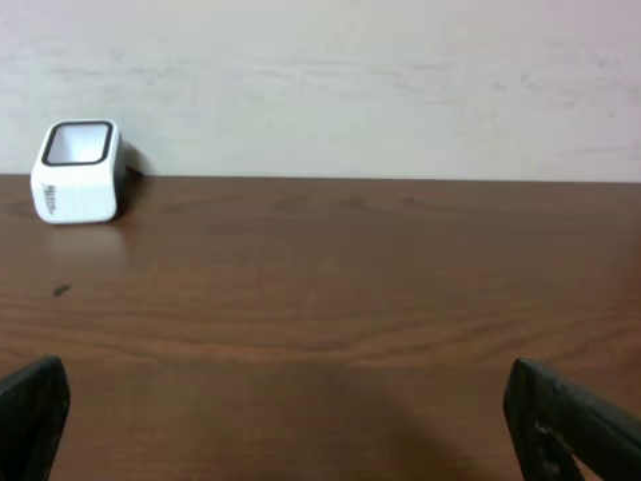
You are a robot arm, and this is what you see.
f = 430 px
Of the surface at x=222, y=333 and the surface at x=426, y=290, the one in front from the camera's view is the surface at x=222, y=333.
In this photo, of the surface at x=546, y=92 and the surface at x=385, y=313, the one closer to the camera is the surface at x=385, y=313.
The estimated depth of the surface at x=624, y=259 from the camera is 48 cm.
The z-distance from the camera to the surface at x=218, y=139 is 58 cm.
